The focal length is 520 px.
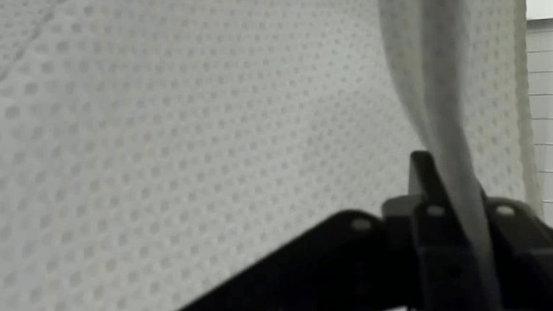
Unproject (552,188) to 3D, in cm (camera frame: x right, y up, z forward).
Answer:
(58.8, -7.1, 105.2)

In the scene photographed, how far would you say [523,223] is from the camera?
117 millimetres

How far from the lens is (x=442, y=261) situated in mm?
97

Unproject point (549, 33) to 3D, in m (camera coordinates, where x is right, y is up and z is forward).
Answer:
(0.733, 0.327, 1.312)

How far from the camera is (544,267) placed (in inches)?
3.67

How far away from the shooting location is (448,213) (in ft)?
0.402

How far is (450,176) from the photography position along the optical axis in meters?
0.143

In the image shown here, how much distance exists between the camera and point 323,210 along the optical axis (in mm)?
227

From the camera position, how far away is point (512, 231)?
113 millimetres

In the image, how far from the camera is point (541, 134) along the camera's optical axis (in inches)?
44.95

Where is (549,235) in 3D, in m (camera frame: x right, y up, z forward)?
(0.064, -0.019, 0.116)

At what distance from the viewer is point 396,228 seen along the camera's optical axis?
0.125 meters
